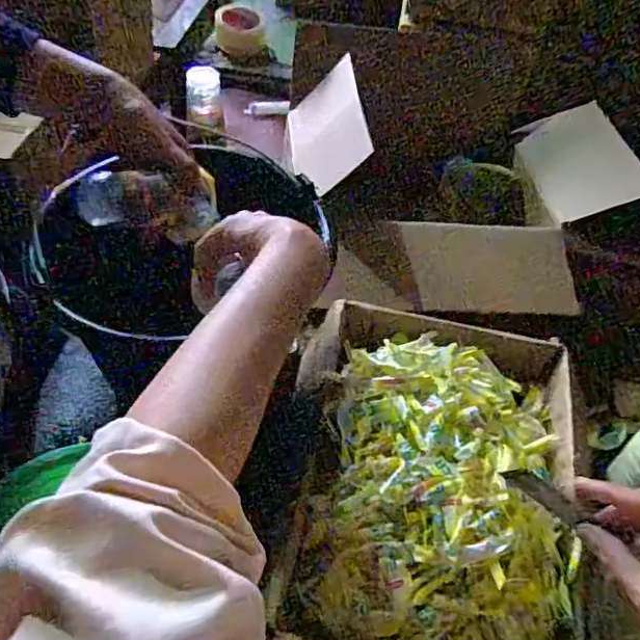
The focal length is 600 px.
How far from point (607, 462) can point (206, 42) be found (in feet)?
3.318

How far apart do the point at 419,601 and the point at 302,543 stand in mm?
97

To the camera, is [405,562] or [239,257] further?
[405,562]

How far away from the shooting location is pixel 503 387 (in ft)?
1.972

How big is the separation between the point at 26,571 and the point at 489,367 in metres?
0.502

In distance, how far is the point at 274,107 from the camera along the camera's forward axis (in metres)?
1.099

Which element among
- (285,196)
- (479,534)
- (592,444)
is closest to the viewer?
(479,534)

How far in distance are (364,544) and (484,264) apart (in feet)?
1.299

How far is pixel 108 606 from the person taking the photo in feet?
0.617

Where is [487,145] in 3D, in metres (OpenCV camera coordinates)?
(0.234, -0.244, 0.843)

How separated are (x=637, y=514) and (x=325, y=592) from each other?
23.0cm

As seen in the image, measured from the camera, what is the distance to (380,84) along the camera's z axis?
2.847ft

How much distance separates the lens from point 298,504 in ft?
1.633

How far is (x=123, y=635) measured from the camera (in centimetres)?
18.1

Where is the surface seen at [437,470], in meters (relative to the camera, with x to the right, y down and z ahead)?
(0.094, 0.120, 0.483)

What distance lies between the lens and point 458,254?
0.741 metres

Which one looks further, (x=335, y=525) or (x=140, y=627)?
(x=335, y=525)

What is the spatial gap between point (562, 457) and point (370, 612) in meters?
0.237

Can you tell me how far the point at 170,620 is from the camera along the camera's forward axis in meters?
0.190

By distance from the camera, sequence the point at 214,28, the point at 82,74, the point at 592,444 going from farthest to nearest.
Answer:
the point at 214,28 → the point at 592,444 → the point at 82,74

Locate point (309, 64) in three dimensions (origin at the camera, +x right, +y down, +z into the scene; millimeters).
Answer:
(-17, -377, 875)

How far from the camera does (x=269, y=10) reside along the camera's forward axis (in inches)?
53.05
